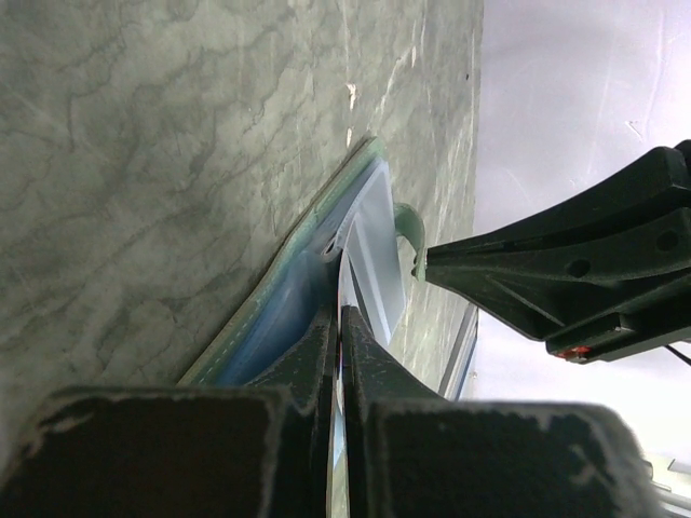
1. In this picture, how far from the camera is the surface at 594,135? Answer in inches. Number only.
16.3
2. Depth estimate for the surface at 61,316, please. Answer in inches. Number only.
2.9
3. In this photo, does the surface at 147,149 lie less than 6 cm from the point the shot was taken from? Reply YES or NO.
NO
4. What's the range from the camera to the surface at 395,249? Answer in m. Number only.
0.206
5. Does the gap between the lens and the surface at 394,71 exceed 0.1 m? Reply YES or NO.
YES
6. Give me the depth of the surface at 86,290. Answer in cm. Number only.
7.8
